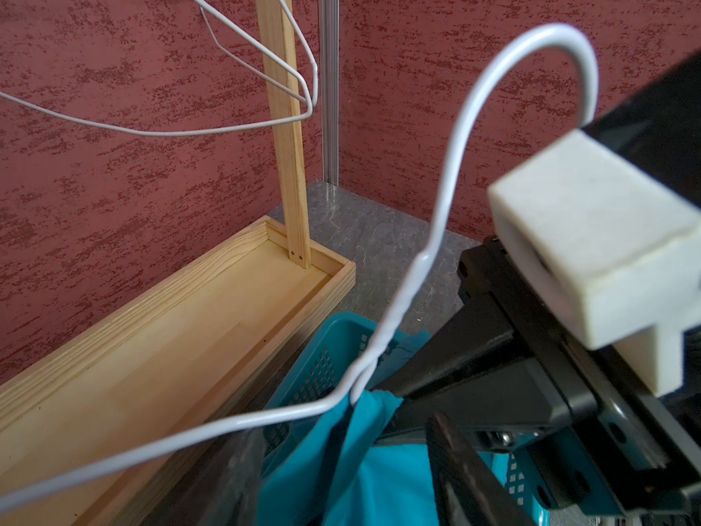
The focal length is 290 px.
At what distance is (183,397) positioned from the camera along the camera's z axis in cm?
40.3

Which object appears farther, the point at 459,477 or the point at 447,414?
the point at 447,414

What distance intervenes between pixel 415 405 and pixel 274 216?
2.143 feet

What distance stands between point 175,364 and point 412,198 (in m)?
0.620

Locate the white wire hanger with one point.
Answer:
(404, 300)

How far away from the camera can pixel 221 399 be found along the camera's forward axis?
358 mm

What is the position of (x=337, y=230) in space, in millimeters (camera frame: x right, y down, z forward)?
(-31, -70, 688)

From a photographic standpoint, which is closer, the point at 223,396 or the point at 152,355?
the point at 223,396

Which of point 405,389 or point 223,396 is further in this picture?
point 223,396

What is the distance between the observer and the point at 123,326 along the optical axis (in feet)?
1.460

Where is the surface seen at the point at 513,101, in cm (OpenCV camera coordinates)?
(29.8, -27.7, 54.5)

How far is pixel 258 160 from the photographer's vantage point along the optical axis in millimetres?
637

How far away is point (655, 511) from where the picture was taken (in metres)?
0.093

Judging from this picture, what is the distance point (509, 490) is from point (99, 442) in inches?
18.58

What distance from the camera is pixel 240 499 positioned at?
0.251ft

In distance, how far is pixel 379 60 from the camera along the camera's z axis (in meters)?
0.638

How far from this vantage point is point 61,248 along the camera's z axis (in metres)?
0.403

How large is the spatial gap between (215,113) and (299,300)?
1.126 feet
